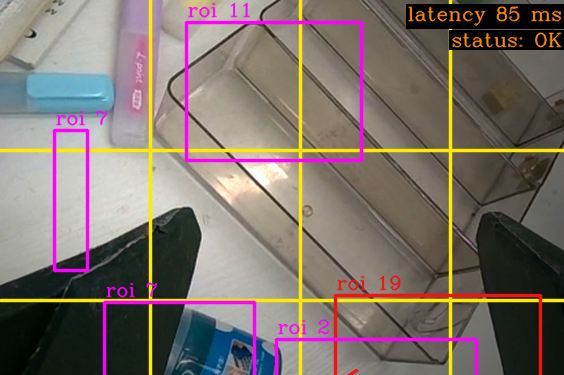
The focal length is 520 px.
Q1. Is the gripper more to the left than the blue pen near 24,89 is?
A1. no

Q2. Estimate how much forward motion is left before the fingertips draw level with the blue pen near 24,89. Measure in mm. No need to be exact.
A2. 131

